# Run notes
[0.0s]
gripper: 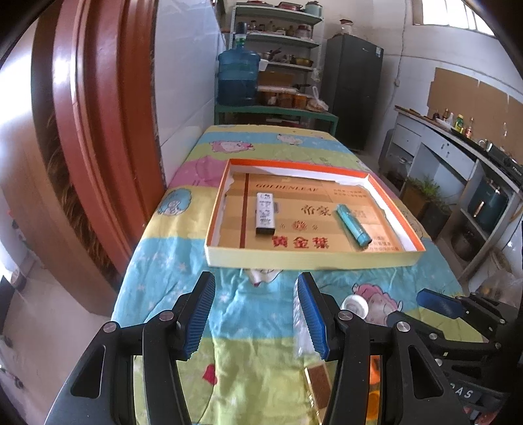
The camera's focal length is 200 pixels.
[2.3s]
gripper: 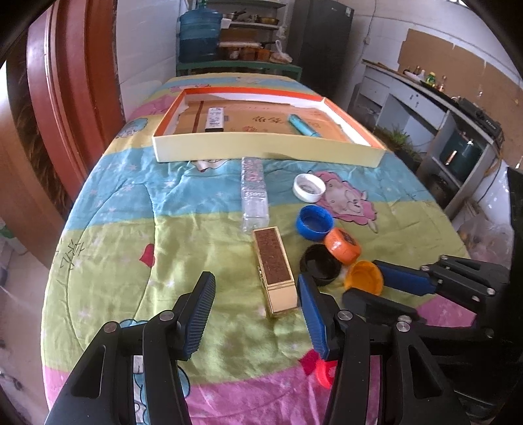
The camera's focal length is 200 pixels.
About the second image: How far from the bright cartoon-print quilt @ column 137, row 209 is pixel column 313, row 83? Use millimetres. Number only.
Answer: 2508
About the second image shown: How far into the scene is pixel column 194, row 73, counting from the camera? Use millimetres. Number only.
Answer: 1476
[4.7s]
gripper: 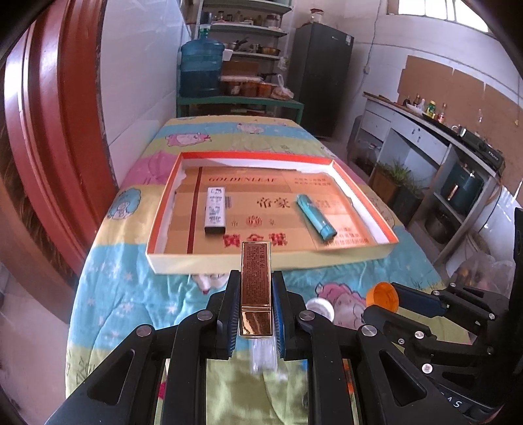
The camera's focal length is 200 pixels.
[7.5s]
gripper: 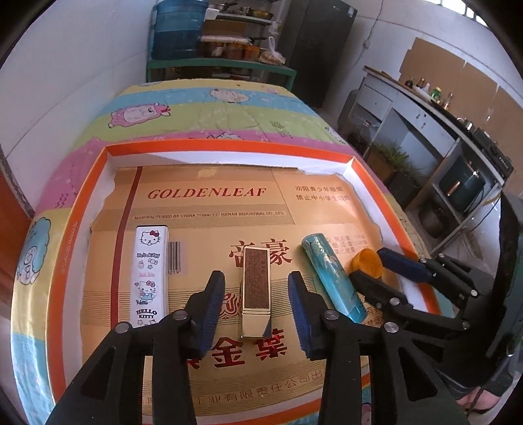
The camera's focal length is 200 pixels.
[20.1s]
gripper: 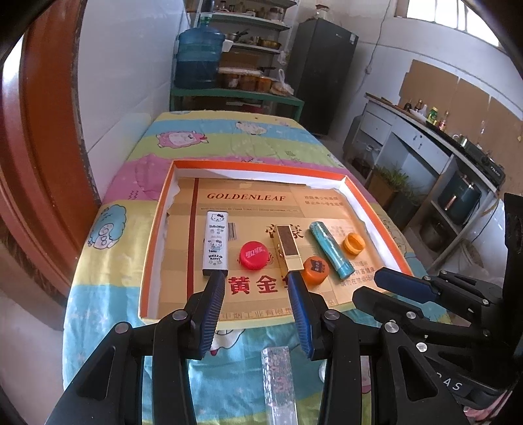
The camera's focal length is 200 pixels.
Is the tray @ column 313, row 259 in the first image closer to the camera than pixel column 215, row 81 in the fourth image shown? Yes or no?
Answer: Yes.
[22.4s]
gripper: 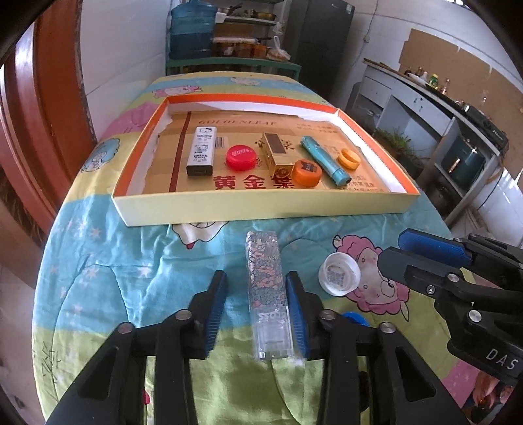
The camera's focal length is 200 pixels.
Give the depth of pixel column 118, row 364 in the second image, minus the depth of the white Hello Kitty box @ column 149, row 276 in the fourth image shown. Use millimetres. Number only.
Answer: -64
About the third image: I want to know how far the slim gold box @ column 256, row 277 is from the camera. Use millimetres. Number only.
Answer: 117
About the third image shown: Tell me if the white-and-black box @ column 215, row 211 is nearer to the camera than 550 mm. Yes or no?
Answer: Yes.
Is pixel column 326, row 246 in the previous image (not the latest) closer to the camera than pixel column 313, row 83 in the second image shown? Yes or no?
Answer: Yes.
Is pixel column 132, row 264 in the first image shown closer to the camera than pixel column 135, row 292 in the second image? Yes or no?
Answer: No.
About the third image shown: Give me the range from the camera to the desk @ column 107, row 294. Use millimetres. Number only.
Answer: 156
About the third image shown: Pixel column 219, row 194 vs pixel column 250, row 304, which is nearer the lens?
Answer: pixel column 250, row 304
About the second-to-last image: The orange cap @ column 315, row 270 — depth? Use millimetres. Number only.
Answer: 202
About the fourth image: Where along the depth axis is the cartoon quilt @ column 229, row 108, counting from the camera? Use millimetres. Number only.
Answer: 327
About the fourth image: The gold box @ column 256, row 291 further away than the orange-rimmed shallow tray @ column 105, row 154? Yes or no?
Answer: No.
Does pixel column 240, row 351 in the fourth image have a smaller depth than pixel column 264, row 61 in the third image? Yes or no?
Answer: Yes.
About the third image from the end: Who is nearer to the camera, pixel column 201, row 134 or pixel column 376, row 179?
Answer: pixel column 201, row 134
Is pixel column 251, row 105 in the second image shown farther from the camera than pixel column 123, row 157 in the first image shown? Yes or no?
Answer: Yes.
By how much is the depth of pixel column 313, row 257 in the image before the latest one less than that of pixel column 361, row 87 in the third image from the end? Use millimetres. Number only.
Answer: 932
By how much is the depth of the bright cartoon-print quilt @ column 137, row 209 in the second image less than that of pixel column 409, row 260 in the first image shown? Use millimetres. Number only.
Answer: 66
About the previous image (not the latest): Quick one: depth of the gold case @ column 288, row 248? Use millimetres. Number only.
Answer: 208
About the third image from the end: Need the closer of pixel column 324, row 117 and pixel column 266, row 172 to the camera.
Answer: pixel column 266, row 172
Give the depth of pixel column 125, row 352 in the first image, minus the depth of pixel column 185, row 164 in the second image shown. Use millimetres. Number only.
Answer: -146
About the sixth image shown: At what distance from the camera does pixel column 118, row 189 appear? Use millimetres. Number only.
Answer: 119
